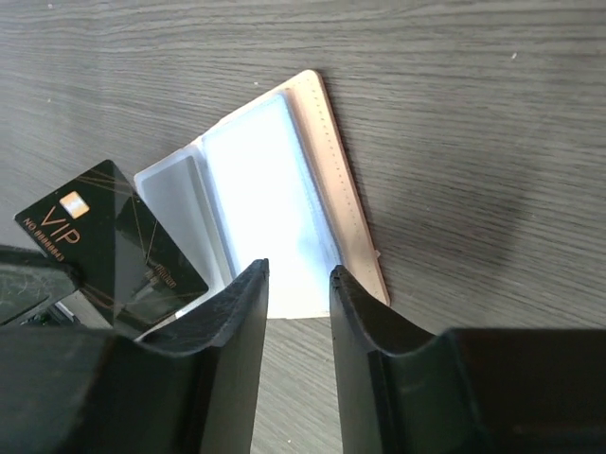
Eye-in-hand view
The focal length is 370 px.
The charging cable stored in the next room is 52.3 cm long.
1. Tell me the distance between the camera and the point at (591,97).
Roughly 0.101 metres
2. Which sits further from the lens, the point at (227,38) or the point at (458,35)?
The point at (227,38)
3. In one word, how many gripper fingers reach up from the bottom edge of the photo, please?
Two
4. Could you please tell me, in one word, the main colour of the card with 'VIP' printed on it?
Black
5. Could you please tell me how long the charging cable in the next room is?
52.3 cm long
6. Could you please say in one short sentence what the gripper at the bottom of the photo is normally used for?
It is used to grasp and hold objects.
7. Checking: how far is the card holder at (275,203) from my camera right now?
Roughly 0.170 metres
